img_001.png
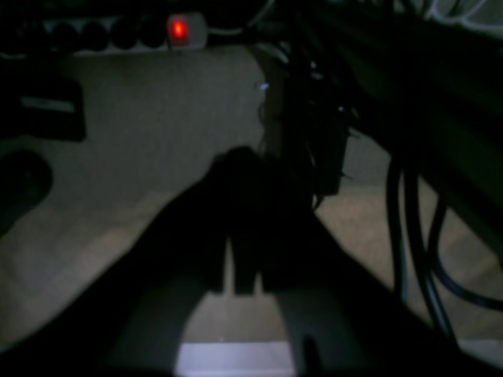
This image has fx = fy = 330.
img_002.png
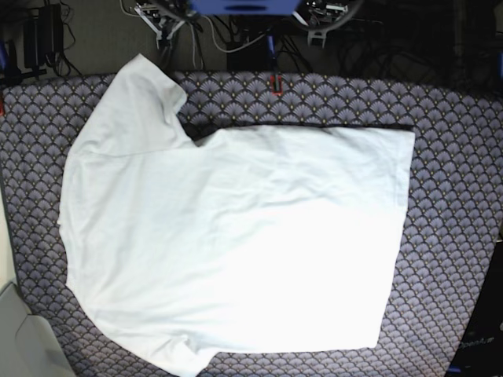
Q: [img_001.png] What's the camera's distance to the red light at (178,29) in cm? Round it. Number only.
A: 43
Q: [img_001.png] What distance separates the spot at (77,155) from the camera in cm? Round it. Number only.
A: 70
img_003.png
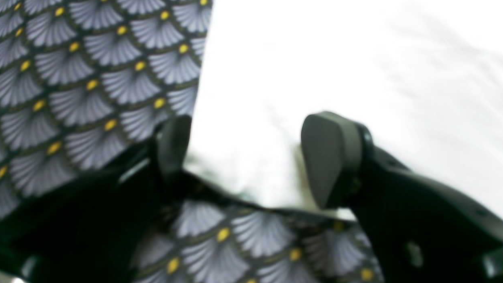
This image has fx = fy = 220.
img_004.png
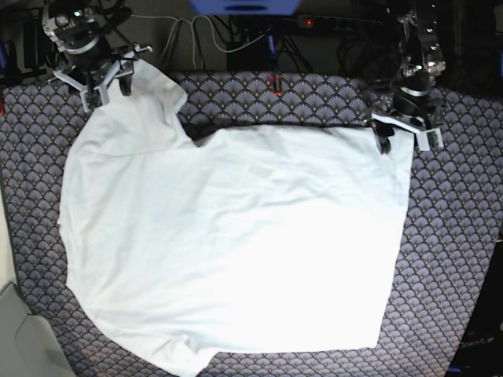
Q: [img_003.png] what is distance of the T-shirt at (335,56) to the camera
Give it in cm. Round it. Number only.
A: 15
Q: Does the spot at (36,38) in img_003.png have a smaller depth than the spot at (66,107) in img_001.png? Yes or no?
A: yes
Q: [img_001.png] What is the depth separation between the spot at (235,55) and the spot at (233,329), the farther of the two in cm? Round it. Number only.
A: 37
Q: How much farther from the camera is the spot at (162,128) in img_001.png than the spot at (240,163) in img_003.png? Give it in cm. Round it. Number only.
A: 56
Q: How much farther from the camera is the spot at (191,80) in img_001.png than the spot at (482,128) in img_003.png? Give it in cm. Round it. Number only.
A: 49
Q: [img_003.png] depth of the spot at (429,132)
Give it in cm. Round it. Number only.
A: 14
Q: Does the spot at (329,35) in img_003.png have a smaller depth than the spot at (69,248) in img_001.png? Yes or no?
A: yes
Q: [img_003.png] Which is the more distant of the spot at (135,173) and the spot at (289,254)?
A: spot at (289,254)
